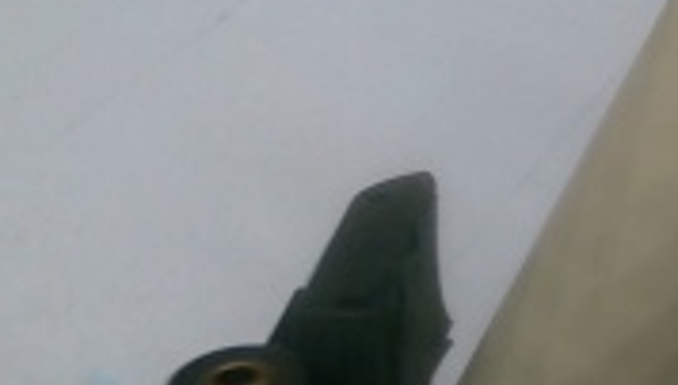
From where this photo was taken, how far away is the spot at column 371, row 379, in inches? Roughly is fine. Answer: roughly 3 in
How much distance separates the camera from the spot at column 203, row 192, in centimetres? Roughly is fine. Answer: roughly 24 cm
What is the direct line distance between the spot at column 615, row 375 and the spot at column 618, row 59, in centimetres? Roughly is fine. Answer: roughly 21 cm
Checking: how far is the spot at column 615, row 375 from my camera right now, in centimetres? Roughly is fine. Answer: roughly 7 cm
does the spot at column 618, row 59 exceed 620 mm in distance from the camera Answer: no
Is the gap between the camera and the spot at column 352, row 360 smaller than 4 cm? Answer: no
